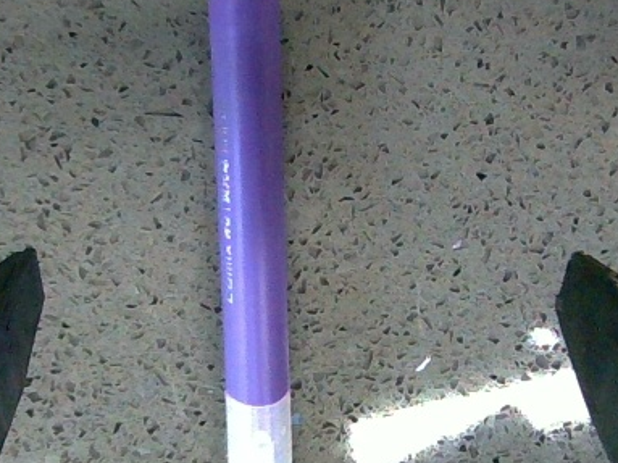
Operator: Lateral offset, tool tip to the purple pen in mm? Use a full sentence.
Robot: Centering the tool tip on the purple pen calls for a sideways translation of 5 millimeters left.
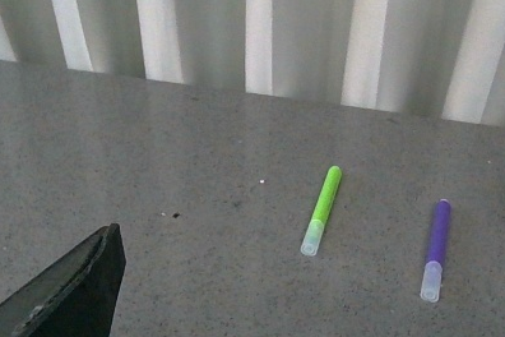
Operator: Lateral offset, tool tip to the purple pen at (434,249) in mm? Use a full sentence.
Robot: Centering the tool tip on the purple pen at (434,249) calls for a sideways translation of 139 millimeters right.
